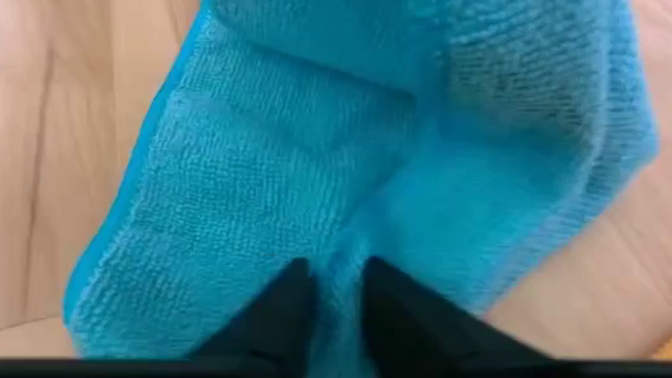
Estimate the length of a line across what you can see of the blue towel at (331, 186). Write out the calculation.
Real size: about 14.8 cm
Endpoints: (119, 186), (626, 186)
Size in the image = 626 - 119 = 507 px
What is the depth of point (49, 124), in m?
0.14
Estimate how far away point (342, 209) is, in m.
0.12
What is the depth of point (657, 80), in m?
0.14
